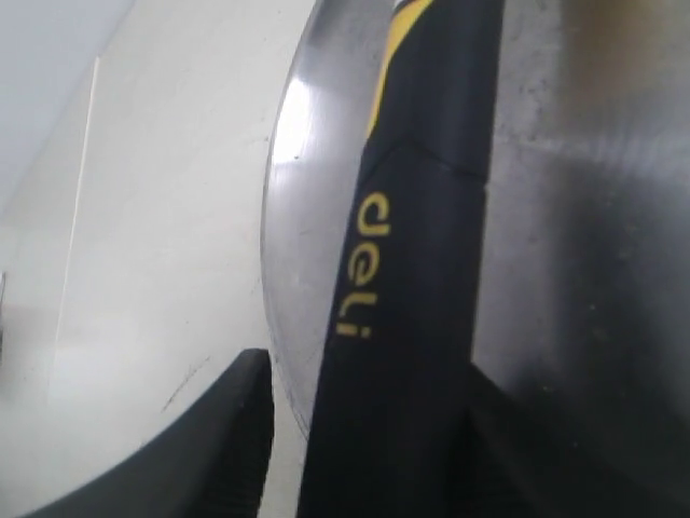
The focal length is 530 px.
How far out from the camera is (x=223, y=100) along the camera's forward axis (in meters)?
0.299

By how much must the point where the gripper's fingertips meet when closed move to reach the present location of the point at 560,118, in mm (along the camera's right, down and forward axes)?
(48, -61, 2)

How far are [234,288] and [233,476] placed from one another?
0.551ft

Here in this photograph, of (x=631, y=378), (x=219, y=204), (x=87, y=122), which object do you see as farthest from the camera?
(x=87, y=122)

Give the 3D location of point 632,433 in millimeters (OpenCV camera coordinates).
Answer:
(53, 36, 99)

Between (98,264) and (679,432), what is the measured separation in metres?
0.471

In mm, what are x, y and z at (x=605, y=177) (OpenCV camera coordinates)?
(55, -13, 112)

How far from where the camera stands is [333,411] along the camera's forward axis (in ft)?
0.284

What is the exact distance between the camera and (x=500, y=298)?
5.00 inches

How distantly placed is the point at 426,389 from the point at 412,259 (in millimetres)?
20

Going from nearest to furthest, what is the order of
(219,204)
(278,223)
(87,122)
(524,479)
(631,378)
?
(524,479), (631,378), (278,223), (219,204), (87,122)

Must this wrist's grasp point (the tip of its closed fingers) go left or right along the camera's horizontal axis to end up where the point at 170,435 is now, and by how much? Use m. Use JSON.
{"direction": "left", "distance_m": 0.028}

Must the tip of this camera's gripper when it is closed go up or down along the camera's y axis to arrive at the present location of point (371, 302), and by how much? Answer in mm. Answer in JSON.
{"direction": "up", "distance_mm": 23}

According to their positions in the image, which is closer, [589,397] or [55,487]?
[589,397]

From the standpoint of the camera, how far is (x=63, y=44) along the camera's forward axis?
24.92 inches

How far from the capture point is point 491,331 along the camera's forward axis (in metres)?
0.128

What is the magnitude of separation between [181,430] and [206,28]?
311 millimetres

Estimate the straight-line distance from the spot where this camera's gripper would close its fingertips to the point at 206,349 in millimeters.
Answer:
161

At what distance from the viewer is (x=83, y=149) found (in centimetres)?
62.3

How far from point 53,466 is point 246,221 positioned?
1.268 ft

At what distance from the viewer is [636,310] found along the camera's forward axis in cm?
10.2

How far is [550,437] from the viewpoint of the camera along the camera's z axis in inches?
3.16

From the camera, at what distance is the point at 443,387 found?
8.4 cm

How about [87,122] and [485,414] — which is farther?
[87,122]

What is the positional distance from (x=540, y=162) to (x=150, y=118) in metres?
0.358

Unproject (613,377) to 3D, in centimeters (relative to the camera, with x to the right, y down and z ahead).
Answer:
(5.2, 2.7, 10.4)

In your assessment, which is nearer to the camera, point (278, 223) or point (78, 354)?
point (278, 223)
